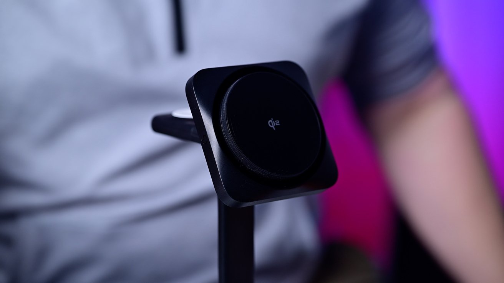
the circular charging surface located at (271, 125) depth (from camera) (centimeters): 30.7
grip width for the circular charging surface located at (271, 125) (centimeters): 5.6
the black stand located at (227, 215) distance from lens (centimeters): 33.0
